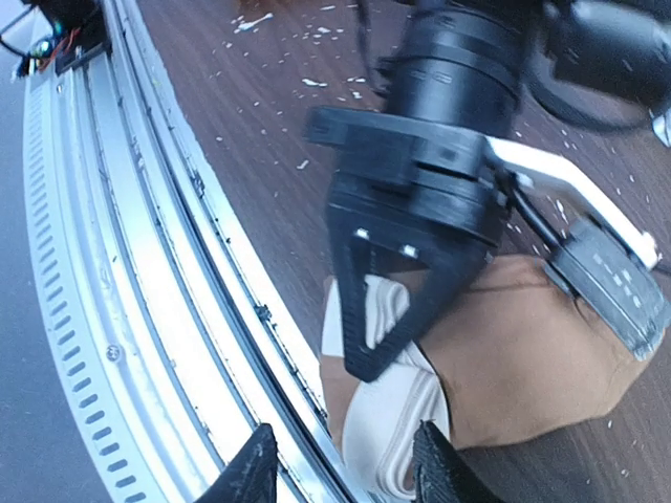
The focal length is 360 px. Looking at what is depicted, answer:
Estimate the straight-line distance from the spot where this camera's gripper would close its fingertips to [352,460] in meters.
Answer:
0.060

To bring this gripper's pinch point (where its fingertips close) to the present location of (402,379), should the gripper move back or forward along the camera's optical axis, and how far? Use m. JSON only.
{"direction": "forward", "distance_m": 0.049}

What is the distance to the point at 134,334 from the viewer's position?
18.4cm

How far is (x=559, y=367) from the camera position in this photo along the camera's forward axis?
154 millimetres

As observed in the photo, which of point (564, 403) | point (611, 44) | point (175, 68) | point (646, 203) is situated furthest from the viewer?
point (175, 68)

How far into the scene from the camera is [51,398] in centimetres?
16.7

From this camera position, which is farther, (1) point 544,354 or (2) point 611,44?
(1) point 544,354

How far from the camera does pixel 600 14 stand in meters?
0.091

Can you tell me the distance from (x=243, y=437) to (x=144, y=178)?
0.596 ft

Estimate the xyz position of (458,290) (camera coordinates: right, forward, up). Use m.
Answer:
(0.042, 0.121, -0.015)

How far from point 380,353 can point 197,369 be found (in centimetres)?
10.6

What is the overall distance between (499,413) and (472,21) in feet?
0.601

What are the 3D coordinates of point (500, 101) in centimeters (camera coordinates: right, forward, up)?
(6.3, 12.1, 5.7)

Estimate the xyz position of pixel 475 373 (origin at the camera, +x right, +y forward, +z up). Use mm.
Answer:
(69, 166, -64)

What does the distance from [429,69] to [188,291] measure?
0.564 feet

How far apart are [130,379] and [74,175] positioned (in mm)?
167

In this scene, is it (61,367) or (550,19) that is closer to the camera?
(550,19)

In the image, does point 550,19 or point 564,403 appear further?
point 564,403

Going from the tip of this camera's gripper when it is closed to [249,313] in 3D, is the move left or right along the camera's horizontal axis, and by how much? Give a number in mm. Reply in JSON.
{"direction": "left", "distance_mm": 53}

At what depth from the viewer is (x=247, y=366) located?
18.1 cm

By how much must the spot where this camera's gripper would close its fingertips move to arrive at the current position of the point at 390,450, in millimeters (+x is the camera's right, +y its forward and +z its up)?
(19, 39, -29)

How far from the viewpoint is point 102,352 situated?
0.586ft

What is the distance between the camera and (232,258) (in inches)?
8.02

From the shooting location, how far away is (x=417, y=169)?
0.104 m

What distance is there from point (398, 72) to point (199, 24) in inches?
10.30

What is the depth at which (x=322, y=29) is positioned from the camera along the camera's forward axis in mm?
266

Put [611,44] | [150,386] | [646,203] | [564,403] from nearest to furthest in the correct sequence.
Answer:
[611,44] < [564,403] < [150,386] < [646,203]
